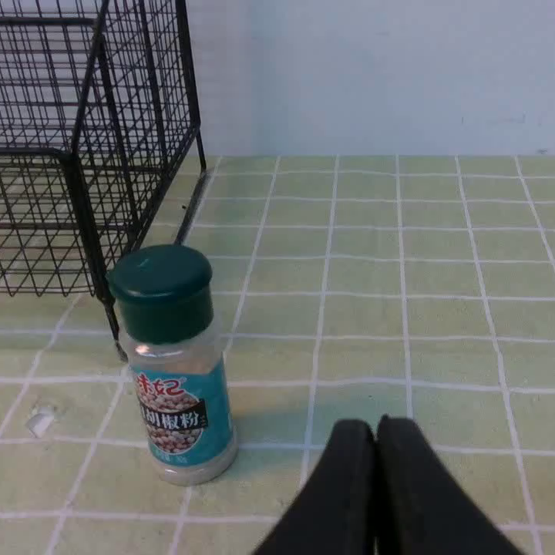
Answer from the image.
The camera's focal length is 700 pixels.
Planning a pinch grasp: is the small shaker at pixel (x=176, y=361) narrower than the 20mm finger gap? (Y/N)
N.
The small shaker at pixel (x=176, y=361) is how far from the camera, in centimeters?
26.4cm.
